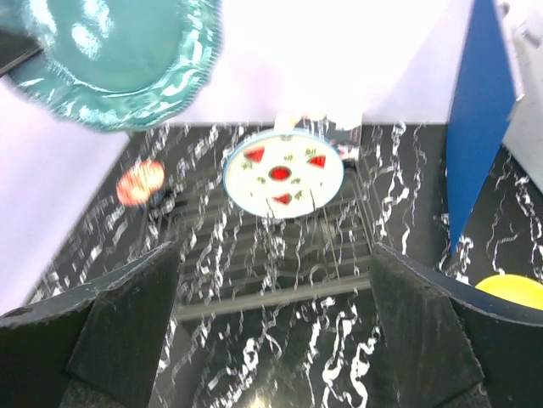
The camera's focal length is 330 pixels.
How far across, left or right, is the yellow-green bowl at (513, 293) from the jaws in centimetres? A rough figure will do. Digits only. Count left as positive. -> -33
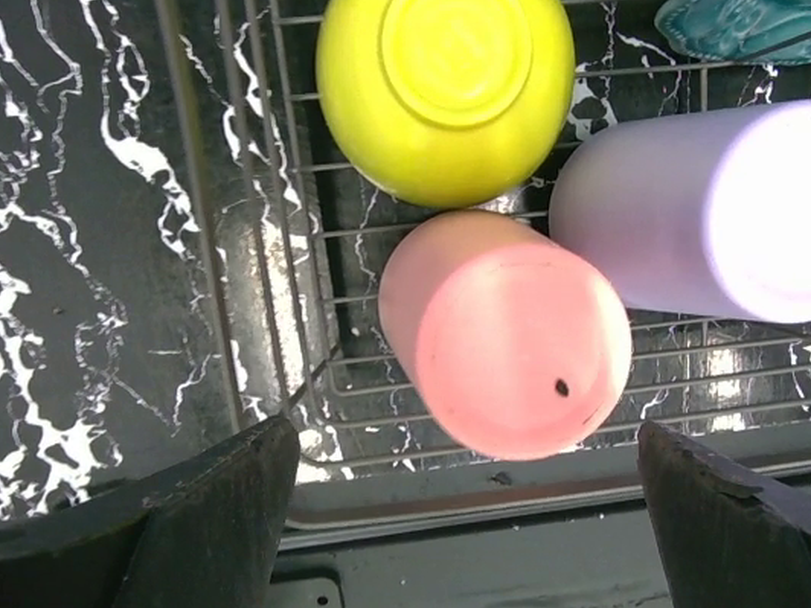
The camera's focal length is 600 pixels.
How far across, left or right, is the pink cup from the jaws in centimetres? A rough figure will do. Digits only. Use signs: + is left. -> -1
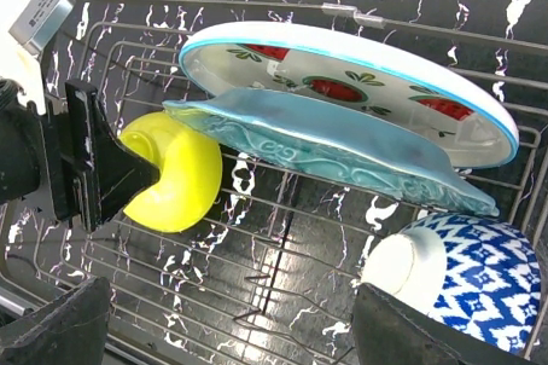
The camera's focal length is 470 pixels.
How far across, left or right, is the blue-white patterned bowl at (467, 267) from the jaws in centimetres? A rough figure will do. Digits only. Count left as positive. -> -13
